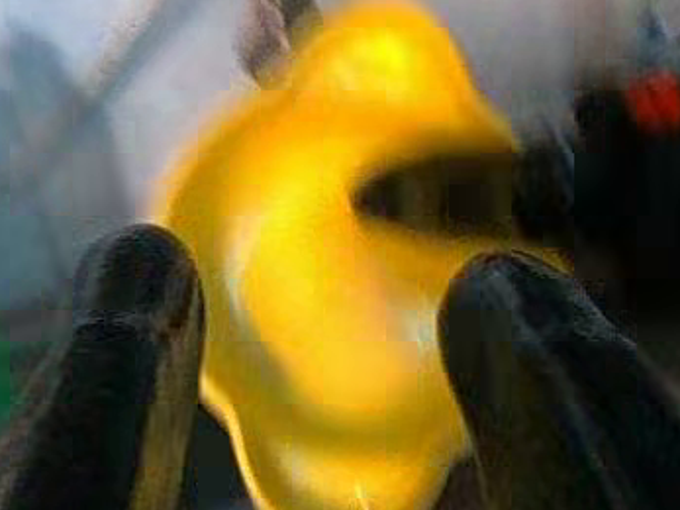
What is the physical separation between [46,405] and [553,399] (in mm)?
44

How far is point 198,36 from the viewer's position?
483 millimetres

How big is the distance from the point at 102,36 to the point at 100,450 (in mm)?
438

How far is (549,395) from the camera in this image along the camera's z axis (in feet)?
0.240

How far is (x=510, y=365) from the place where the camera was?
0.082 m

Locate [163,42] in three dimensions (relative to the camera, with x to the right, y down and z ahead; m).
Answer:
(-0.108, -0.130, 0.474)

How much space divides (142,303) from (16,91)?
0.412m

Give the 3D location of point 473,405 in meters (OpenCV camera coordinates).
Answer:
(0.016, 0.018, 0.097)

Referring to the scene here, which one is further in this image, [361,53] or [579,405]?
[361,53]

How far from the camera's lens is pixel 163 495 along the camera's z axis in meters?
0.070

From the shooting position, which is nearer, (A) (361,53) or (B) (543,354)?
(B) (543,354)

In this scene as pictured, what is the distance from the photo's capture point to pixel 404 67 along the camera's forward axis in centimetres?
22.6

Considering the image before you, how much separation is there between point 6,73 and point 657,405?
443 millimetres

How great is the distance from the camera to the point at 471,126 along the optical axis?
8.53 inches

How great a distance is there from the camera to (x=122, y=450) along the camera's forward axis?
0.202 ft

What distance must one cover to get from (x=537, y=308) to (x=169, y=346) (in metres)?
0.038

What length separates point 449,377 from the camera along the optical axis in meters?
0.109

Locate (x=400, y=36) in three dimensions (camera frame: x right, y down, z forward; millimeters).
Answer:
(17, -62, 228)

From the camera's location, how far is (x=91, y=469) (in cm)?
6.0

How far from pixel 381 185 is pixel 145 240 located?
0.137 m
